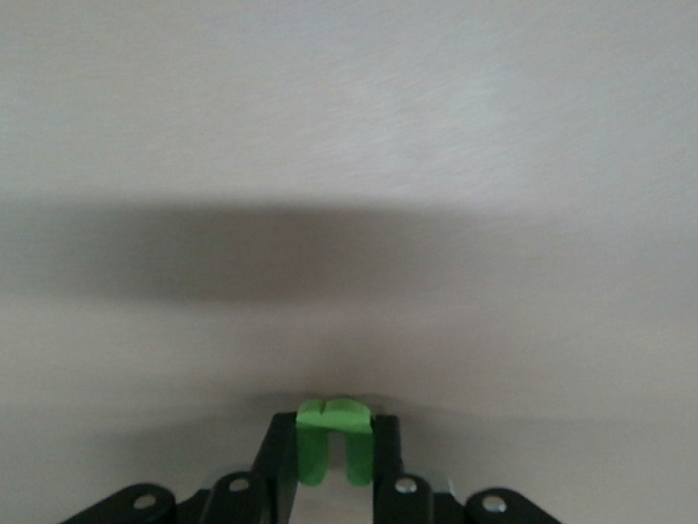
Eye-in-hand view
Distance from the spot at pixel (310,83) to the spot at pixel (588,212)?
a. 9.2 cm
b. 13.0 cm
a. 9.2 cm
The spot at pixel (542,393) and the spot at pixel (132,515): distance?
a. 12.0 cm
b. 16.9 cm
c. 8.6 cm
a. 12.0 cm
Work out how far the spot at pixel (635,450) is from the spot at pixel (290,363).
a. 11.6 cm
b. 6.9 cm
a. 11.6 cm
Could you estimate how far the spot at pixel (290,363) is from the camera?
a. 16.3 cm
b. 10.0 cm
a. 16.3 cm
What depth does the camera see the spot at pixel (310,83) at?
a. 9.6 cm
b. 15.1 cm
b. 15.1 cm
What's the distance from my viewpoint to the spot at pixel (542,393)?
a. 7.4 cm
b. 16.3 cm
b. 16.3 cm
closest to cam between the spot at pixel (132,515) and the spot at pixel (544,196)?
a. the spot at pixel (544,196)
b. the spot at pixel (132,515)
b. the spot at pixel (132,515)
